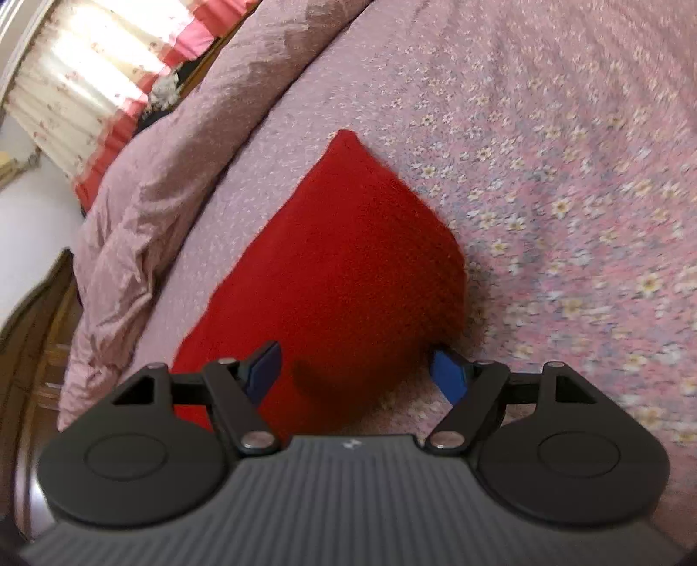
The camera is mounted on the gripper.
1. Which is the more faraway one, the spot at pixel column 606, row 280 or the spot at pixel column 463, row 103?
The spot at pixel column 463, row 103.
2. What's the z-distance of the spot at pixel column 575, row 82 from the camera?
15.4 cm.
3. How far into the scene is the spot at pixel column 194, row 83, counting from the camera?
187.1 cm.
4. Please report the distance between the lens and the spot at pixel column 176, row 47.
190.6 cm.
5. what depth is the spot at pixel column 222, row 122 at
60.0 cm.
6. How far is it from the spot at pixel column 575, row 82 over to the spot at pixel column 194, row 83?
247.5 cm.
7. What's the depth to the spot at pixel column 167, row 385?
7.1 cm.
